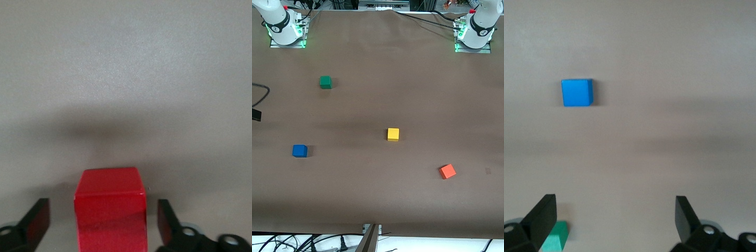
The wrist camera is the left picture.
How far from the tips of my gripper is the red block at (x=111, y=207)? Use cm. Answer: About 3.7 centimeters from the red block at (x=111, y=207).
